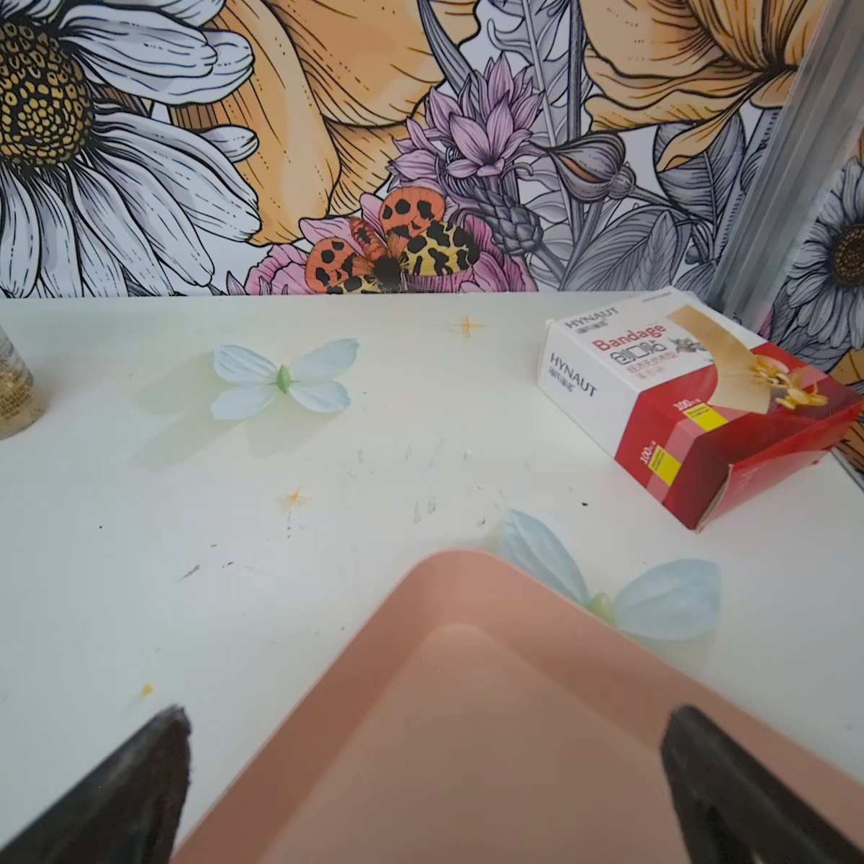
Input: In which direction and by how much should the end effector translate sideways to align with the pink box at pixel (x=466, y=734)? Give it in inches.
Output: 0.5 right
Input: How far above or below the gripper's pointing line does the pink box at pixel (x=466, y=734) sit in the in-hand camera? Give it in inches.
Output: 3.1 down
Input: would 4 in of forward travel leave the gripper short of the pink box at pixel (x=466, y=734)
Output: Nope
